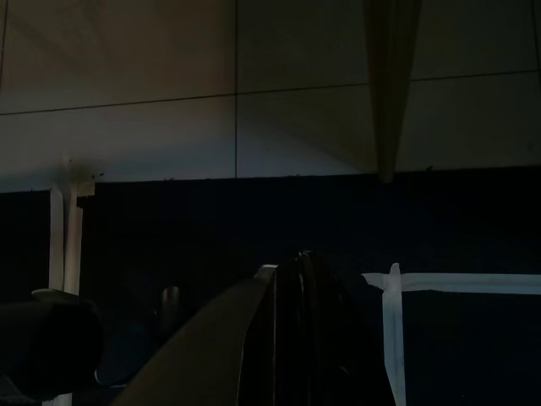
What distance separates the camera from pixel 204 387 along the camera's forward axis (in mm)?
69

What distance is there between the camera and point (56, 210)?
1.811ft

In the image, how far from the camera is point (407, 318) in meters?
0.41

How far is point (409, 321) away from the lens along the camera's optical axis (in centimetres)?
41.1

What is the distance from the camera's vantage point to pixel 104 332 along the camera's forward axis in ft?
1.06

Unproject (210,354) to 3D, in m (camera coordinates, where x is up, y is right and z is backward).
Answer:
(-0.035, -0.014, -0.076)

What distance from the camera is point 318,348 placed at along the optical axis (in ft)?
0.22

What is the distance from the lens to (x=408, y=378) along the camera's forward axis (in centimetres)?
40.2

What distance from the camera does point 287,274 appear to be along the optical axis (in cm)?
9.1

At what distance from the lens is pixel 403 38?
0.19 m
